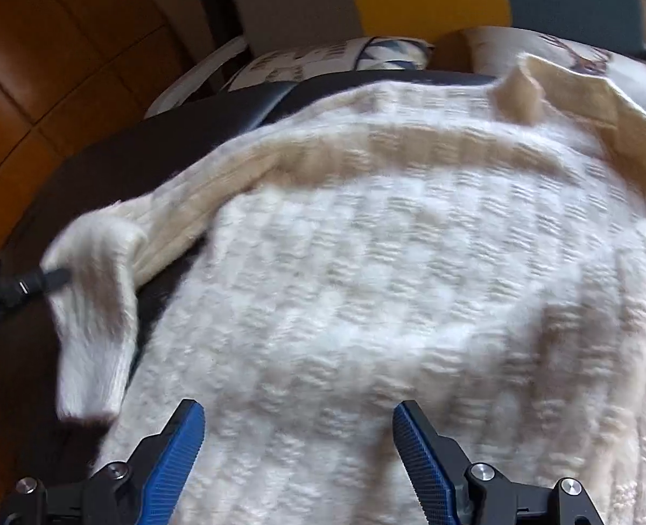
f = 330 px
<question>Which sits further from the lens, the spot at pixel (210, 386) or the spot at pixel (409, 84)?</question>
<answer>the spot at pixel (409, 84)</answer>
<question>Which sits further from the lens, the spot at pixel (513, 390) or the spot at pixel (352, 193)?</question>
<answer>the spot at pixel (352, 193)</answer>
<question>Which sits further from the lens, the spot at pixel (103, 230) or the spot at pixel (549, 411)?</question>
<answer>the spot at pixel (103, 230)</answer>
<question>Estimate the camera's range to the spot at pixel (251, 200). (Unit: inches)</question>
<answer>9.1 in</answer>
